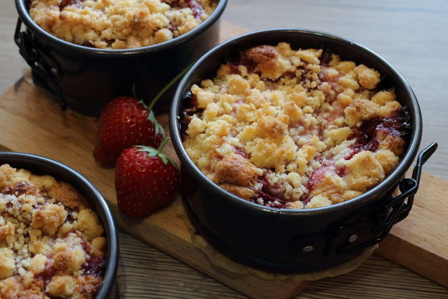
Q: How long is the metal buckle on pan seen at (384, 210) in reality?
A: 70 millimeters
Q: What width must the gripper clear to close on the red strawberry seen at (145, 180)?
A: 32 millimeters
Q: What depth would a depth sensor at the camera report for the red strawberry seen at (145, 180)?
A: 380 millimeters
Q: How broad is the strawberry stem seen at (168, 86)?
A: 2 millimeters
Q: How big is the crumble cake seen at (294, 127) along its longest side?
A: 108 millimeters
